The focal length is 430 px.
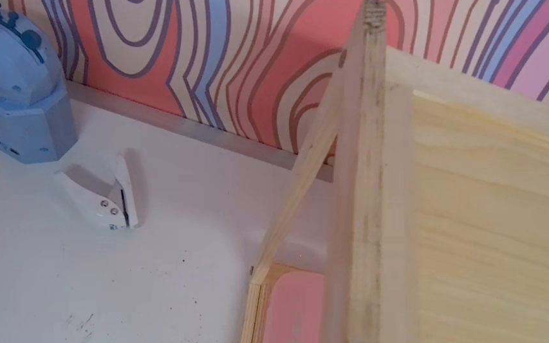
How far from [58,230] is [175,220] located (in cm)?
8.8

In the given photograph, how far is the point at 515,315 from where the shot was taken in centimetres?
13.7

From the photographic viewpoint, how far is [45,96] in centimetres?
32.5

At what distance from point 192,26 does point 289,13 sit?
8.3 centimetres

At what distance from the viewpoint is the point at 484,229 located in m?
0.152

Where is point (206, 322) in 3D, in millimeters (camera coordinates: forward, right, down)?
(315, -51, 108)

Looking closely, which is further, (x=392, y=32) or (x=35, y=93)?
(x=392, y=32)

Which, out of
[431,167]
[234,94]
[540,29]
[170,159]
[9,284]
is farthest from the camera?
[234,94]

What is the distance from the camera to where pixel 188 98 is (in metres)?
0.429

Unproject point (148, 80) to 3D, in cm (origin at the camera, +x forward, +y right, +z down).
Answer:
(42.1, -11.7, -7.6)

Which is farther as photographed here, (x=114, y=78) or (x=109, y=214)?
(x=114, y=78)

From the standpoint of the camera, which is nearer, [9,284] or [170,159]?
[9,284]

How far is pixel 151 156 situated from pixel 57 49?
0.423 ft

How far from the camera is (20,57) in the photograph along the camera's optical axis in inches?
11.67

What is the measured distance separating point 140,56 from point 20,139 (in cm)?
12.3

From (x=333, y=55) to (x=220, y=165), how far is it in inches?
5.24

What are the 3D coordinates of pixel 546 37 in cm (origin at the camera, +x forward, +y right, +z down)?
(33.7, 20.4, -9.2)

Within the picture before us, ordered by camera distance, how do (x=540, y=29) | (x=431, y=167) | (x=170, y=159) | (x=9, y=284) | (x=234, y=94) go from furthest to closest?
(x=234, y=94) → (x=170, y=159) → (x=540, y=29) → (x=9, y=284) → (x=431, y=167)

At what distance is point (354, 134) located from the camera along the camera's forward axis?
0.139 meters

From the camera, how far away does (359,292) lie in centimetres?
9.8

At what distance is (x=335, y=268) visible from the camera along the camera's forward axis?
11.3 cm

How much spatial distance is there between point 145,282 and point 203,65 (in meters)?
0.187

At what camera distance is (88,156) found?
0.372m
